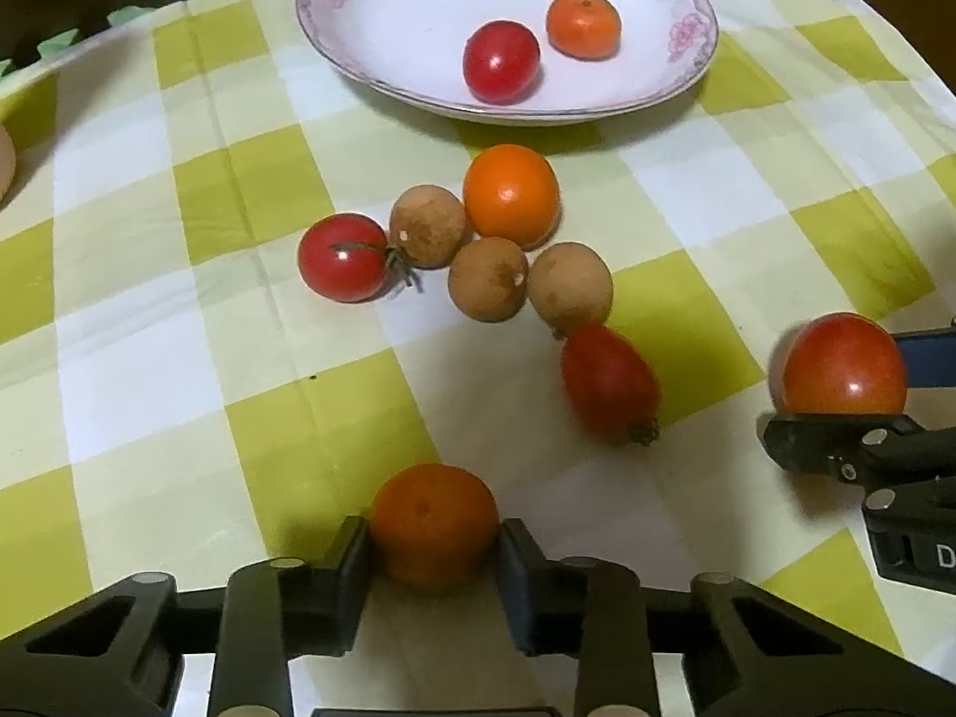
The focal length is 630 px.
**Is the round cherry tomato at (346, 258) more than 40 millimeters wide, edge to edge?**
No.

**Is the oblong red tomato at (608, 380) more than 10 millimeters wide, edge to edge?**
Yes.

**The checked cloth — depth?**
189 millimeters.

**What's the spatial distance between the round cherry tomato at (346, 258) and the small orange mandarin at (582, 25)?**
147 millimeters.

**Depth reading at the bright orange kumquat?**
189 millimeters.

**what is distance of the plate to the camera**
233 millimeters.

